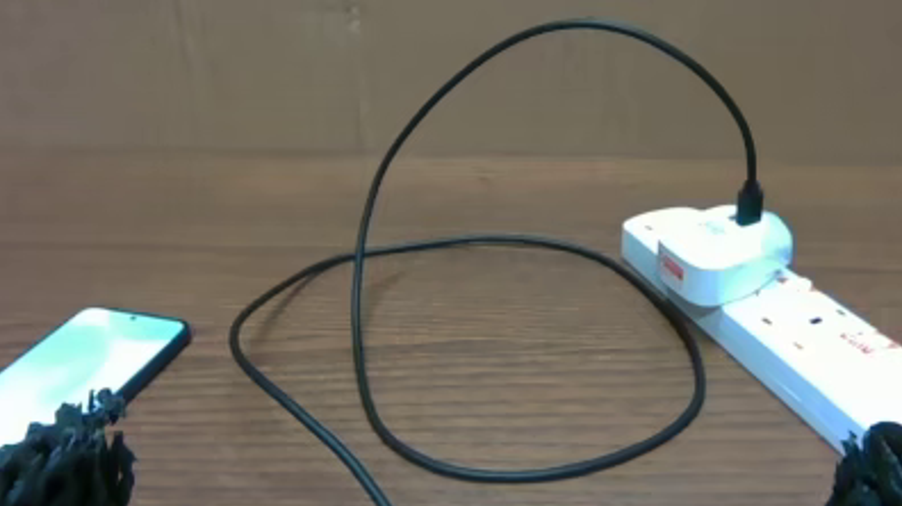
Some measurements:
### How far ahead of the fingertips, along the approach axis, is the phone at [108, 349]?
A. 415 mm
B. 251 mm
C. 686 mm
B.

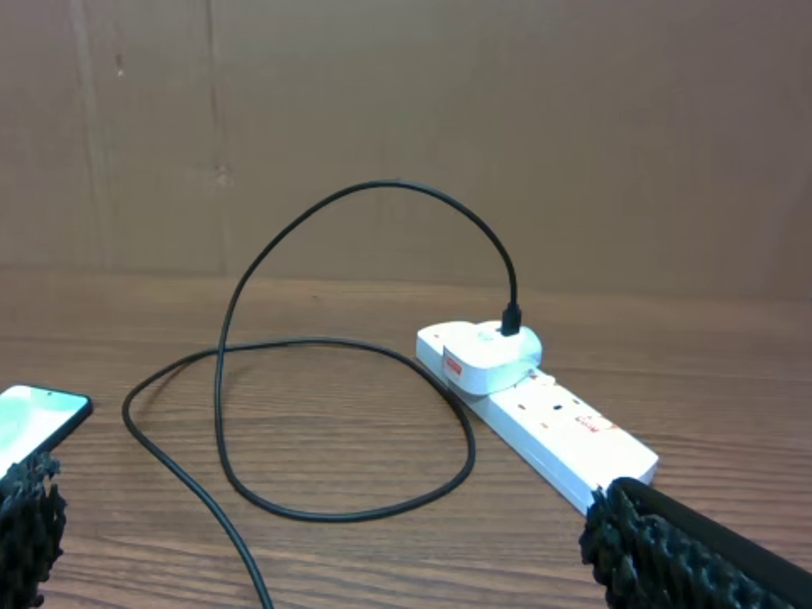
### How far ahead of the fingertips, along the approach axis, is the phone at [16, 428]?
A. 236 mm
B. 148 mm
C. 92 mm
A.

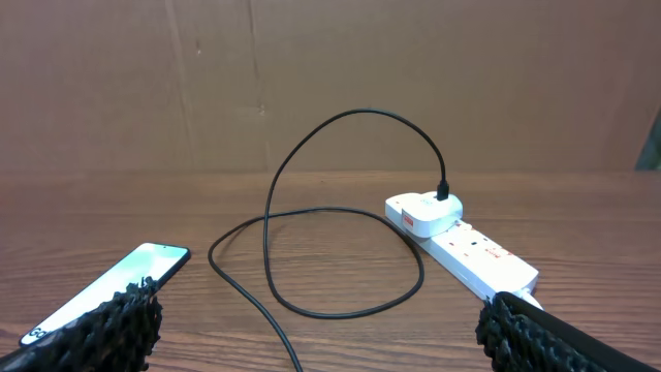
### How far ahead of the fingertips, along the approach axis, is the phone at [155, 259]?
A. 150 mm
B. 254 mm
B.

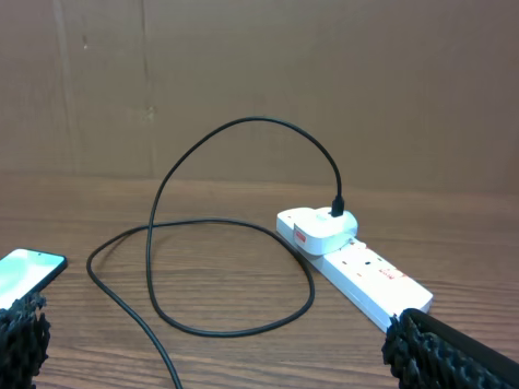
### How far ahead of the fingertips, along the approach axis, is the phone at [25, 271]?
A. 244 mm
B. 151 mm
A.

